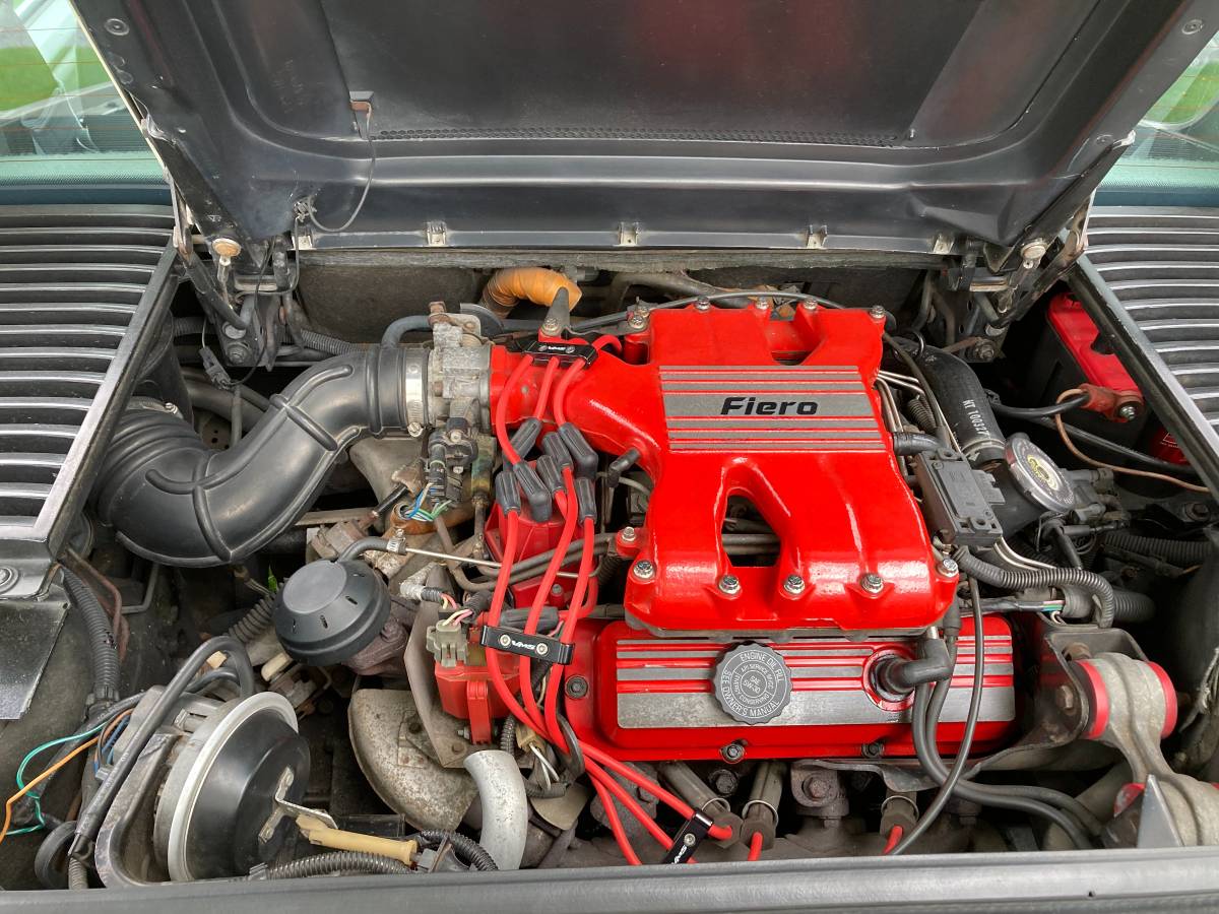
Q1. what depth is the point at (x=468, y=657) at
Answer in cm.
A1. About 97.6 cm.

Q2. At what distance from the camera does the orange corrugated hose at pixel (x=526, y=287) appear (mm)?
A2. I'd say 1192 mm.

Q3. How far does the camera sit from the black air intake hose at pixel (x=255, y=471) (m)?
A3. Roughly 1.041 m from the viewpoint.

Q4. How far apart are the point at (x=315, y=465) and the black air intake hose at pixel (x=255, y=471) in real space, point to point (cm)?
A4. That's roughly 5.9 cm.

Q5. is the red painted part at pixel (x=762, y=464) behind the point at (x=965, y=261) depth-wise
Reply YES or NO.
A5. NO

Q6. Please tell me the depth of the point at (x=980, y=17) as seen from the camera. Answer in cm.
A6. About 97.5 cm from the camera.

